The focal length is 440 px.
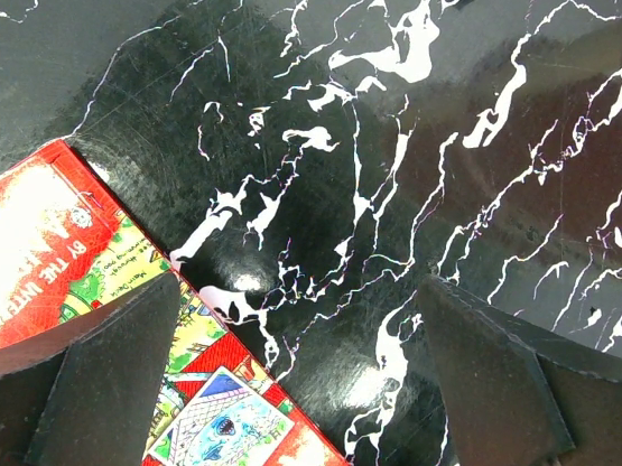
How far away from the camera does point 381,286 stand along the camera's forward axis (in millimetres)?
195

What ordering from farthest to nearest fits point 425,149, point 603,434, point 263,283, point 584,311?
point 584,311, point 425,149, point 263,283, point 603,434

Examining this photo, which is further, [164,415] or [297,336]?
[297,336]

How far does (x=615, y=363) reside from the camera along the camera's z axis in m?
0.079

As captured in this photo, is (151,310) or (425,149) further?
(425,149)

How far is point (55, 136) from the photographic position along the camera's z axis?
6.00 inches

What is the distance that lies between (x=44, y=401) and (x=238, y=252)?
0.106m

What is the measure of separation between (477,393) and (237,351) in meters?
0.088

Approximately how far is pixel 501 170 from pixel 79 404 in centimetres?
19.9

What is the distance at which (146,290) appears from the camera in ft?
0.410

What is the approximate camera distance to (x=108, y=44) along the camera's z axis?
0.513 feet

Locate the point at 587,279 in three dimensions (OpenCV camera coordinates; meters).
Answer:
(0.148, 0.025, 0.233)

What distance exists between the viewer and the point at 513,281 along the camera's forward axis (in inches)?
8.56

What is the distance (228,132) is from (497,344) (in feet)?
0.405

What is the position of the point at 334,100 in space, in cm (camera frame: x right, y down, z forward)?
(1.0, -5.6, 18.4)

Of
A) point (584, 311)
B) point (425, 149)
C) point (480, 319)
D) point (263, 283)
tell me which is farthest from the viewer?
point (584, 311)

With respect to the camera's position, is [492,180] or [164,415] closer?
[164,415]

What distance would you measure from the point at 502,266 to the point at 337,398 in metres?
0.103

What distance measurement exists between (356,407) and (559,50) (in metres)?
0.202

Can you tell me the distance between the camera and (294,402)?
0.180 meters

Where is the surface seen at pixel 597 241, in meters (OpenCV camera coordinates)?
(0.154, 0.005, 0.234)

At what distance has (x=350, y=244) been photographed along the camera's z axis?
0.189 metres

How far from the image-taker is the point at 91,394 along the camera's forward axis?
3.44 inches
